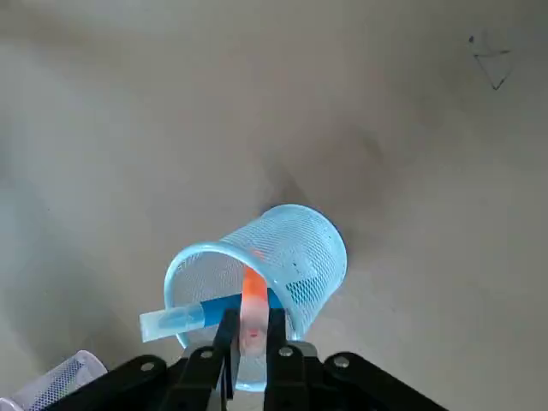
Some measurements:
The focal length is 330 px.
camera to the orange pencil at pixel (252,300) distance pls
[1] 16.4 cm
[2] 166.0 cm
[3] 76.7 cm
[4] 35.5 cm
[1] 16.4 cm
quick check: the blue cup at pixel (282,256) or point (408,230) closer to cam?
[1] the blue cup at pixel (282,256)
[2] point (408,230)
[1] the blue cup at pixel (282,256)
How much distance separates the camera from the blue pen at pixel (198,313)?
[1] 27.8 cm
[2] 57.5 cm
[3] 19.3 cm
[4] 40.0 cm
[3] 19.3 cm
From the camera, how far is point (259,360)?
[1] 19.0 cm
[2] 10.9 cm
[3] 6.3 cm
[1] 19.0 cm
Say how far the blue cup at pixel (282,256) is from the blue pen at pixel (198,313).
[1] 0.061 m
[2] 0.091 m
[1] 0.061 m
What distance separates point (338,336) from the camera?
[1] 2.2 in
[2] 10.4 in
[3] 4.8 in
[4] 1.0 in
[2] 10.4 in
